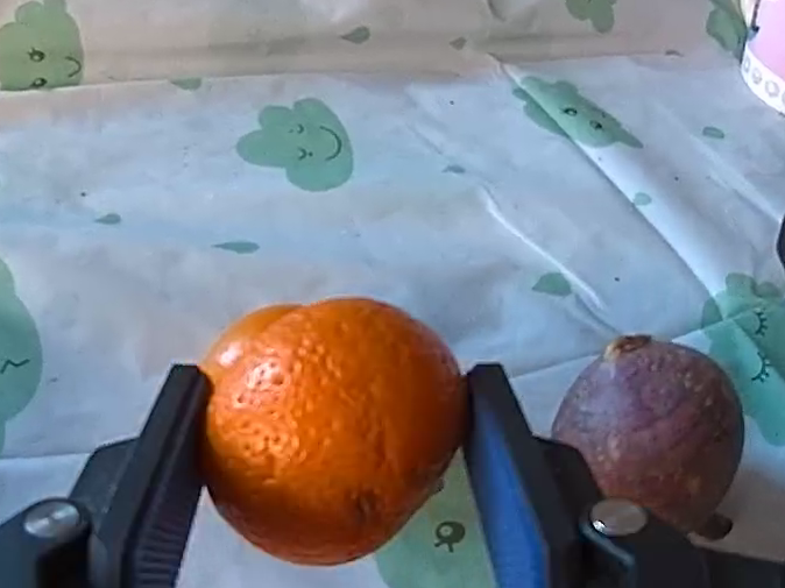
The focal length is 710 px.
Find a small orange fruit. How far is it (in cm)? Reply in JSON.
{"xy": [339, 402], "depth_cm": 9.6}
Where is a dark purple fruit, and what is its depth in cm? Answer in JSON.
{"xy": [656, 417], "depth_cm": 12.8}
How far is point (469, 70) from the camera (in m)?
0.335
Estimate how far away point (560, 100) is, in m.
0.315
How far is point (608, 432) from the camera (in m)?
0.131
